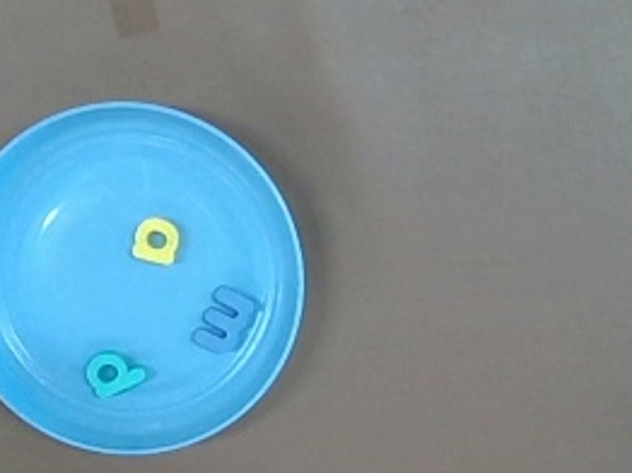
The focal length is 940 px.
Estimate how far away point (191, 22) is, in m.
0.522
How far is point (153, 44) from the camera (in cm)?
52.4
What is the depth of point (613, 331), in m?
0.547
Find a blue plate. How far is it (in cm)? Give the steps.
Location: (124, 252)
Edges: (126, 102), (126, 452)
Apparent size = 452 - 102 = 350 px
True size ≈ 19.8 cm
Depth = focal length × true size / apparent size = 940 × 19.8 / 350 = 53.2 cm
